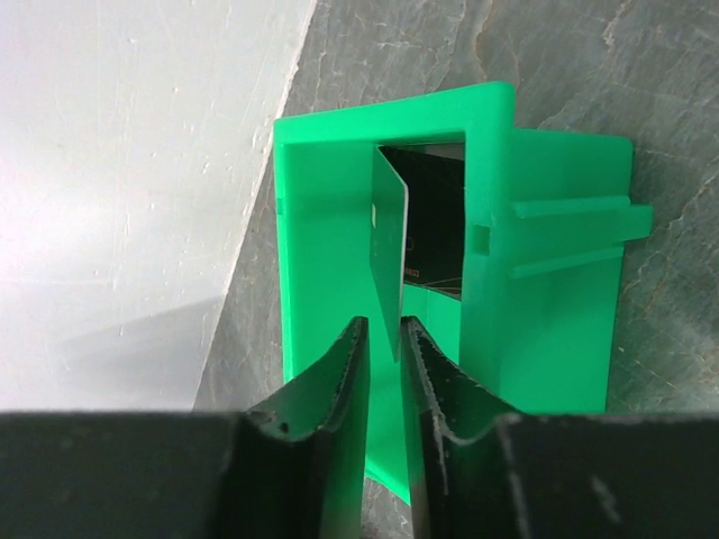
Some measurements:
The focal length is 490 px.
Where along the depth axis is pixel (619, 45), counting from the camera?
roughly 15.5 cm
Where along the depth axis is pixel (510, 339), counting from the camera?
roughly 12.4 cm
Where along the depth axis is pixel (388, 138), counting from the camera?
roughly 13.8 cm
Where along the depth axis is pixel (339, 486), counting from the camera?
roughly 6.6 cm
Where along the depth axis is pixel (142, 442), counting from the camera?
roughly 3.3 cm
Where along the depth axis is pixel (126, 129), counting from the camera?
roughly 33.6 cm
